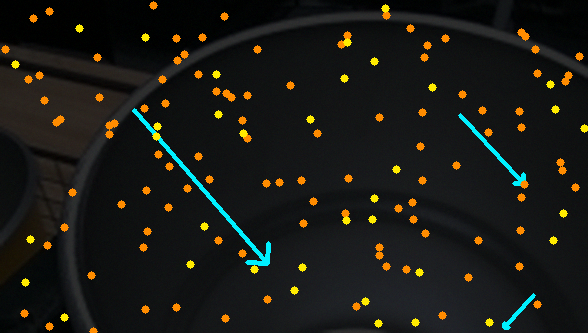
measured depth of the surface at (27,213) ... 0.18 meters
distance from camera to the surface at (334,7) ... 1.94 meters
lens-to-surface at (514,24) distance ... 1.85 meters
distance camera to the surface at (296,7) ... 1.94 meters
